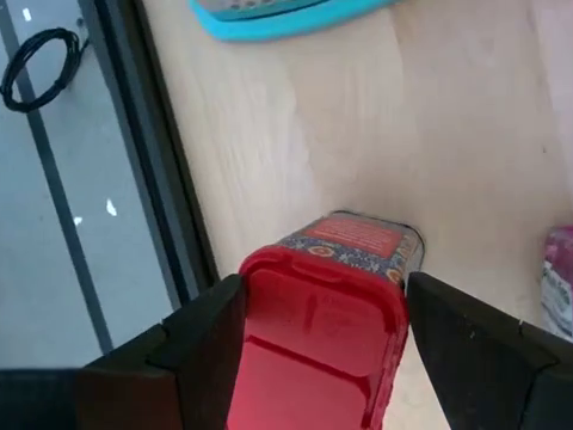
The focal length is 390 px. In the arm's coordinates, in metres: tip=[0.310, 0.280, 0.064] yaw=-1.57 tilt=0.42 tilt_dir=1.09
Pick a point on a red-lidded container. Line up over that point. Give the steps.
Red-lidded container: at (326, 317)
Spot straight below the gripper: (324, 285)
Offset right in the image ~ 0.005 m
Offset up in the image ~ -0.004 m
Image right, in the arm's axes = (cos(yaw), sin(yaw)) = (cos(-1.57), sin(-1.57)) = (0.001, -1.000)
Image up, in the arm's axes = (-sin(yaw), cos(yaw)) = (1.000, 0.001)
Move = offset right * image right + offset up * image up = 0.005 * (0.001, -1.000) + (-0.004) * (1.000, 0.001) = (-0.004, -0.005) m
Target = tip + move = (0.310, 0.280) + (-0.004, -0.005) = (0.306, 0.275) m
Length of the move = sqrt((-0.004)**2 + (-0.005)**2) = 0.006 m
Lined up to begin with (within 0.02 m)? 0.006 < 0.02, so yes
